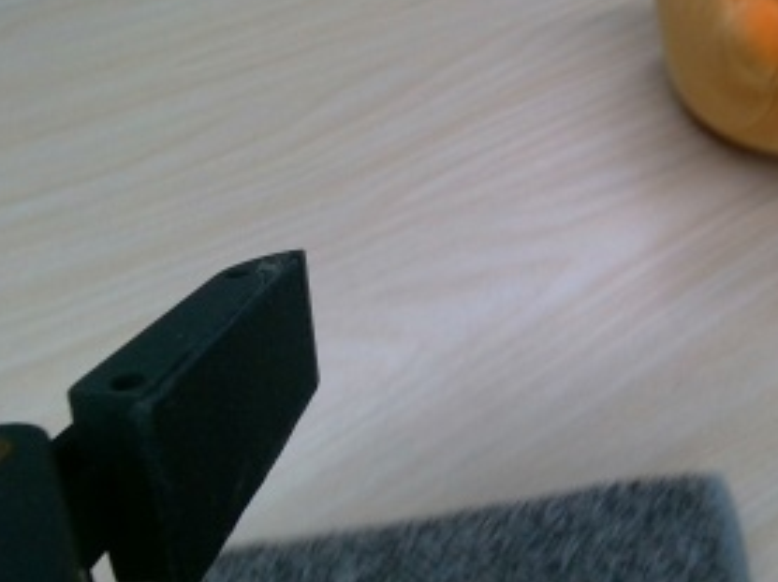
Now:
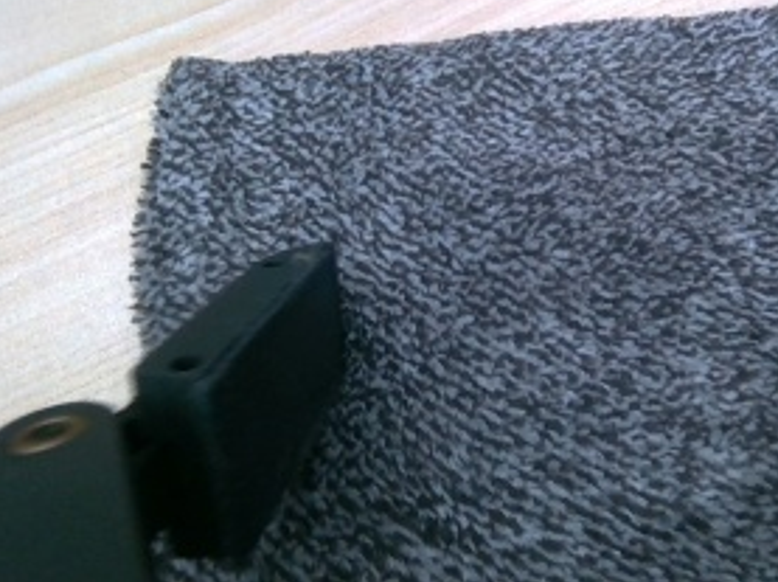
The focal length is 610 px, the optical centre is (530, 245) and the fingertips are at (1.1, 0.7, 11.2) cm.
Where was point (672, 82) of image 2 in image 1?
[531, 570]
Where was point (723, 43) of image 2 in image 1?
[570, 528]
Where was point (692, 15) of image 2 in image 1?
[549, 497]
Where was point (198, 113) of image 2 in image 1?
out of view
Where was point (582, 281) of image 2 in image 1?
out of view
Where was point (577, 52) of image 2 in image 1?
[462, 544]
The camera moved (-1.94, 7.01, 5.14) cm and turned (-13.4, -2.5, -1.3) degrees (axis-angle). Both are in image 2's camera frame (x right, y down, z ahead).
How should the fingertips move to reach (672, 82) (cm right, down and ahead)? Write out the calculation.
In image 1: (531, 570)
Lens distortion: small
With the camera's turn undone = (531, 570) rotated by (13.4, 2.5, 1.3) degrees = (551, 405)
Disparity in y = 405 - 82 = 323 px
Pixels from centre = 405 - 245 = 160 px
Depth = (focal length * move down - pixels from centre * move ahead) / disparity = (610 * 7.01 - 160 * 5.14) / 323 = (4276.1 - 822.4) / 323 = 3453.7 / 323 = 10.7 cm
Right of the camera = (x - centre x) * depth / focal length = (672 - 530) * 10.7 / 610 = 2.5 cm
Down from the camera = (y - centre y) * depth / focal length = (82 - 245) * 10.7 / 610 = -2.9 cm
Offset = (right, down, depth) - fingertips = (2.5, -2.9, 10.7) - (1.1, 0.7, 11.2) = (1.4, -3.6, -0.5) cm
Between the fingers? no
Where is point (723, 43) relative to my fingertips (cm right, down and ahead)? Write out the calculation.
In image 1: (570, 528)
Lens distortion: small
With the camera's turn undone = (570, 528) rotated by (13.4, 2.5, 1.3) degrees = (589, 371)
Disparity in y = 371 - 43 = 328 px
Pixels from centre = 371 - 245 = 126 px
Depth = (focal length * move down - pixels from centre * move ahead) / disparity = (610 * 7.01 - 126 * 5.14) / 328 = (4276.1 - 647.64) / 328 = 3628.46 / 328 = 11.1 cm
Right of the camera = (x - centre x) * depth / focal length = (723 - 530) * 11.1 / 610 = 3.5 cm
Down from the camera = (y - centre y) * depth / focal length = (43 - 245) * 11.1 / 610 = -3.7 cm
Offset = (right, down, depth) - fingertips = (3.5, -3.7, 11.1) - (1.1, 0.7, 11.2) = (2.4, -4.4, -0.1) cm
Between the fingers? no
